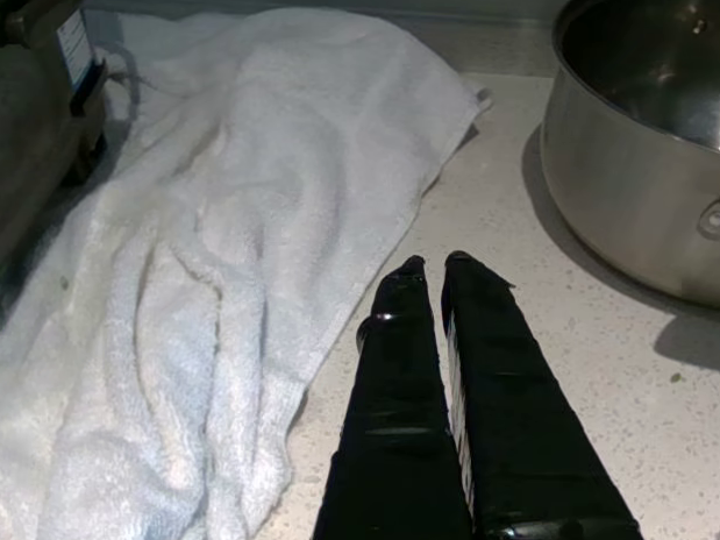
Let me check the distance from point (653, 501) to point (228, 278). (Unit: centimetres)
23.7
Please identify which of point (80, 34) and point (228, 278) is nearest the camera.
point (228, 278)
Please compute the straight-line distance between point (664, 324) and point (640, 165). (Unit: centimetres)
9.9
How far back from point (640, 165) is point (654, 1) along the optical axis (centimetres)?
12.3
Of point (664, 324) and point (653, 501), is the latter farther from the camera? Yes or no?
no
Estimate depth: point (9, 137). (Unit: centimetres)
39.7
